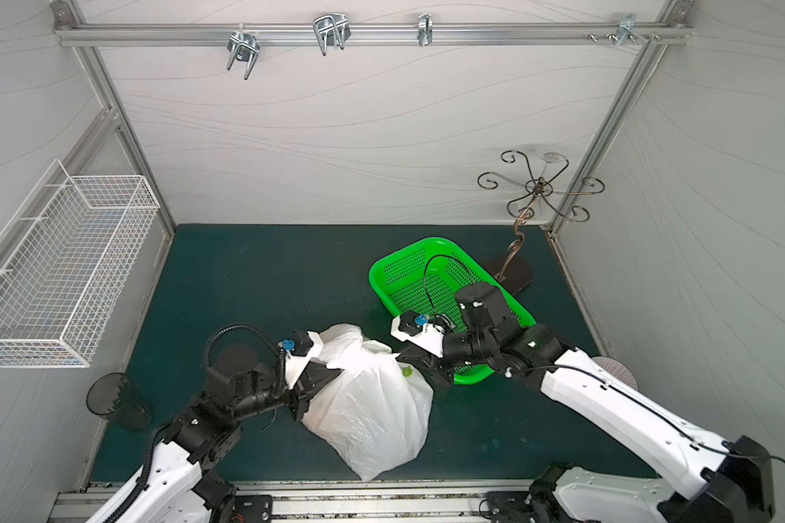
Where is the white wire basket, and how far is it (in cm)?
(42, 293), 69.2 cm
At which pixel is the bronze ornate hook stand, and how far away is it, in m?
(511, 270), 1.072 m
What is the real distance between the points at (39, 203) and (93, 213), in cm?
10.4
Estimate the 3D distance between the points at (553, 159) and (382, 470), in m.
0.760
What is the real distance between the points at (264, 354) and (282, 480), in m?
0.370
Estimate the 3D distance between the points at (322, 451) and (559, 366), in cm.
51.0
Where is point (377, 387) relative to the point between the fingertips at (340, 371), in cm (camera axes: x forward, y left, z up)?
-2.2, -6.4, -2.3
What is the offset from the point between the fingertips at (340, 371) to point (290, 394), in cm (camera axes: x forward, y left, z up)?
-6.7, 7.8, -2.1
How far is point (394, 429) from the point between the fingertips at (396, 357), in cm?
12.6
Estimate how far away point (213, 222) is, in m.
1.253
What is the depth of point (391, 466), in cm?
76.5
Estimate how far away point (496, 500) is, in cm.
76.6
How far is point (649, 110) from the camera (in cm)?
90.3
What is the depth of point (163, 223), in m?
1.213
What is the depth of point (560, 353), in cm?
53.2
